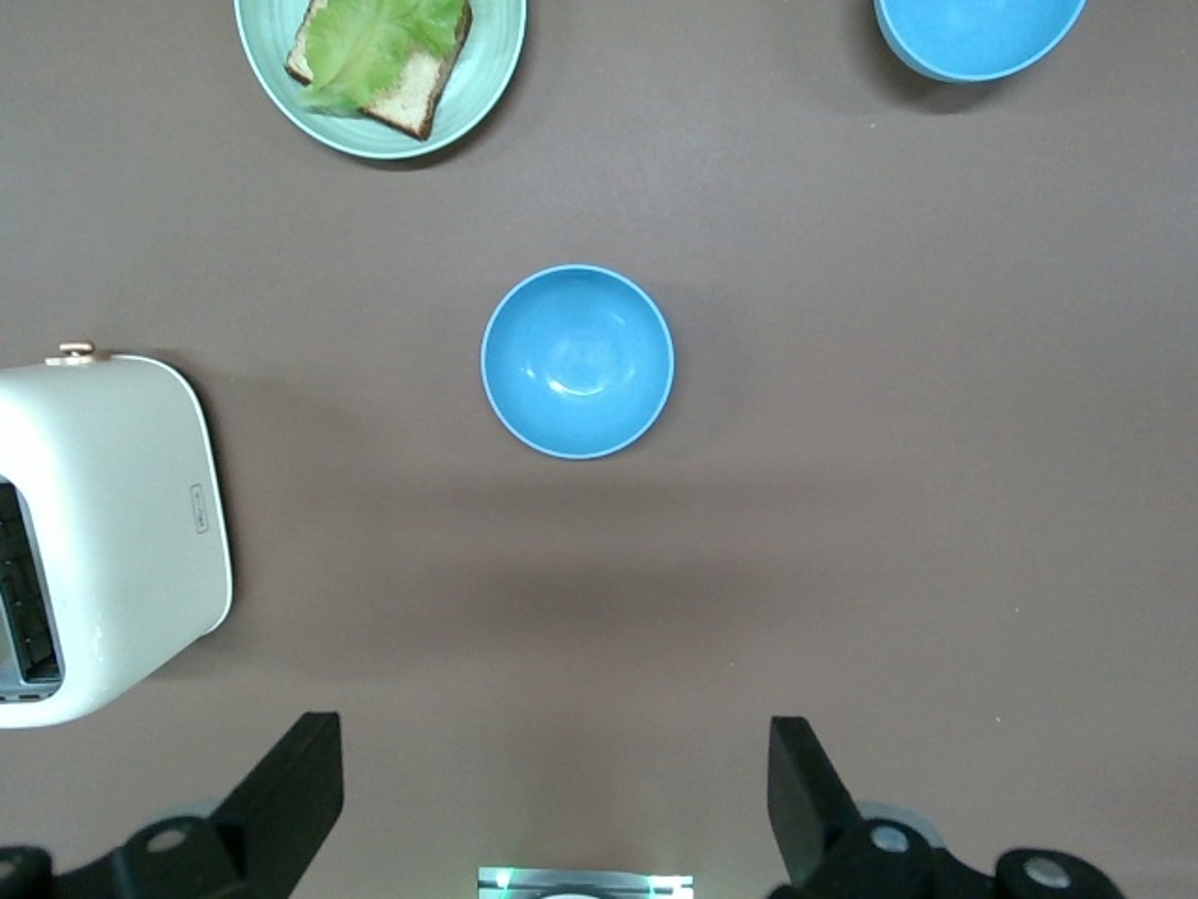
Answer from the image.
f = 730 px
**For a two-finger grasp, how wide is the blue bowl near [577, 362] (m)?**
Approx. 0.135 meters.

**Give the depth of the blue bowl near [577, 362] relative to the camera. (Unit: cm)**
Approx. 54.5 centimeters.

